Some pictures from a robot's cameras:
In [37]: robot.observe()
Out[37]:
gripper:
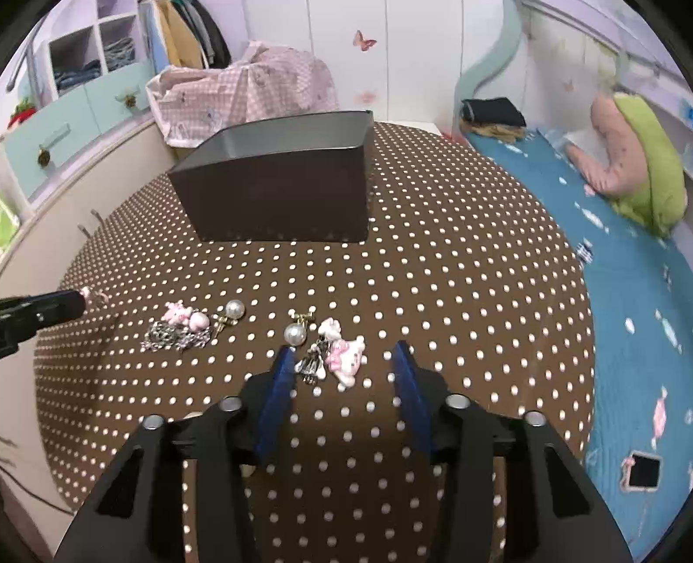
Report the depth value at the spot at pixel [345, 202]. Maybe 16.0 centimeters.
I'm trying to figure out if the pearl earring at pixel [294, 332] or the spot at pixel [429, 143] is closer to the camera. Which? The pearl earring at pixel [294, 332] is the nearer one.
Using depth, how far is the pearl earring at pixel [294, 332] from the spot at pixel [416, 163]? The distance is about 22.2 centimeters.
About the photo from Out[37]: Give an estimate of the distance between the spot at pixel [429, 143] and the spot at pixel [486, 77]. It comes to 133.1 centimeters.
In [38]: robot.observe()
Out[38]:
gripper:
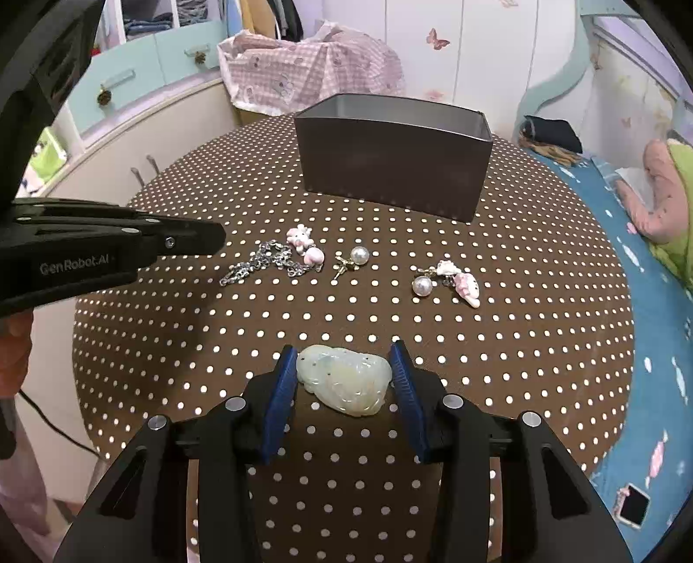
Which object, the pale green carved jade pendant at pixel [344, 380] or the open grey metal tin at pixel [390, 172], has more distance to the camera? I'd go with the open grey metal tin.
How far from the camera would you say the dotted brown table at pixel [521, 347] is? 12.3 centimeters.
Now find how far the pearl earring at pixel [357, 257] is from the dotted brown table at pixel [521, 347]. About 10.9 centimeters.
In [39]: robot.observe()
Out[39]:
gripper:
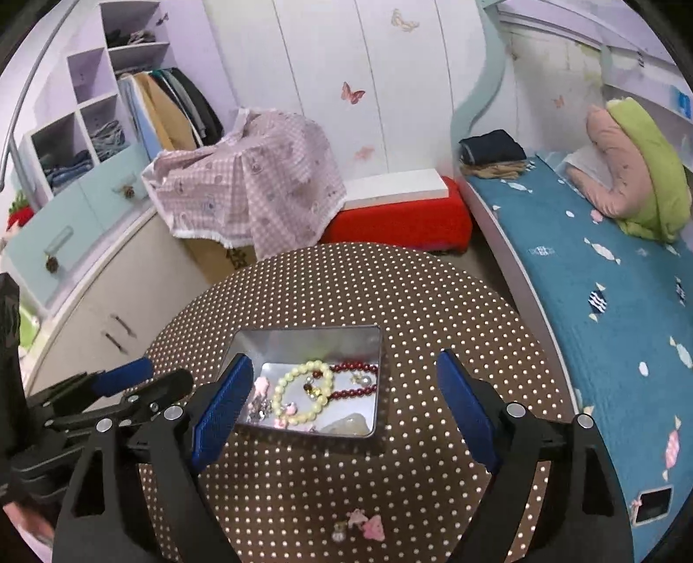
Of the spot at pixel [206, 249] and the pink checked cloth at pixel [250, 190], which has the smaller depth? The pink checked cloth at pixel [250, 190] is closer.
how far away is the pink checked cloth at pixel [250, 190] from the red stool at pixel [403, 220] Somewhere around 75.1 centimeters.
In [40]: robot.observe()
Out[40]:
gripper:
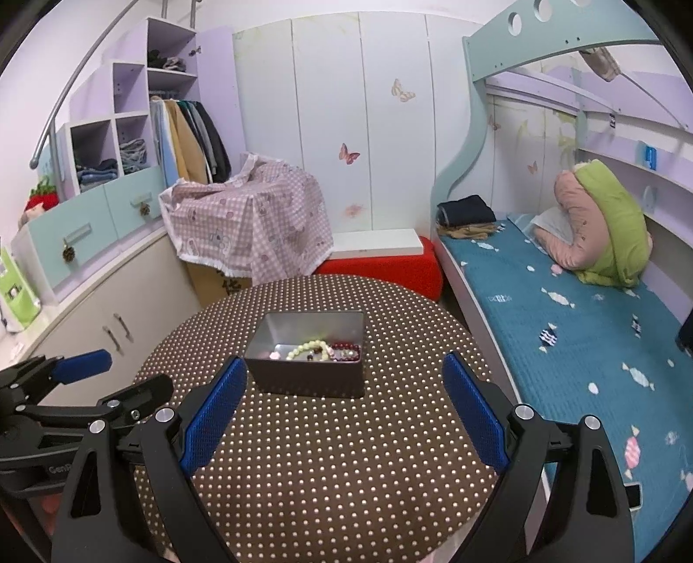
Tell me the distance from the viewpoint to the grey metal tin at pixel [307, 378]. Depth: 29.9 centimeters.
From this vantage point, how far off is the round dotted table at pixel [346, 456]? I'd estimate 24.4 centimeters.
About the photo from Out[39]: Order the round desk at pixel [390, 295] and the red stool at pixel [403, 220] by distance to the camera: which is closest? The round desk is closer.
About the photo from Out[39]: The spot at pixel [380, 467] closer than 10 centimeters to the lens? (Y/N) N
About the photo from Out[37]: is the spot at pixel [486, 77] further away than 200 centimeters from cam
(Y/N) N
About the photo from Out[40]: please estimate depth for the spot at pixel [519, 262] 111.2 centimeters from the camera.
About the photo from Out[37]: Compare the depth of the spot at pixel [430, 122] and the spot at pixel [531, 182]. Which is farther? The spot at pixel [430, 122] is deeper.
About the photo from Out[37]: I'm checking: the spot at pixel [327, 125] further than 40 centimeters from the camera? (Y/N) N
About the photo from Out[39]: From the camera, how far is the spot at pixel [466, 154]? Maybe 111.6 centimeters.
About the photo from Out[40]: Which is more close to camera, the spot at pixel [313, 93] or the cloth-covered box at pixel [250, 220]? the cloth-covered box at pixel [250, 220]
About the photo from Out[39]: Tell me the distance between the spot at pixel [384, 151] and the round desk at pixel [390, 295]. I'd say 128.1 centimeters.
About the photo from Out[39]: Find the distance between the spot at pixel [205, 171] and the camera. 74.9 centimeters, roughly.
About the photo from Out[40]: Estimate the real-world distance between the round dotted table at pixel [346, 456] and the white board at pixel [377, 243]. About 135.0 centimeters, straight-line.
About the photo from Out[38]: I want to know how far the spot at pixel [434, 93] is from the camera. It's 117.9 centimeters away.
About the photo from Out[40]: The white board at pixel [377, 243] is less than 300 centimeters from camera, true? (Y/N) Y
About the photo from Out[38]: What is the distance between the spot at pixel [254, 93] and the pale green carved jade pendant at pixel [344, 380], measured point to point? Just about 105.8 centimeters.
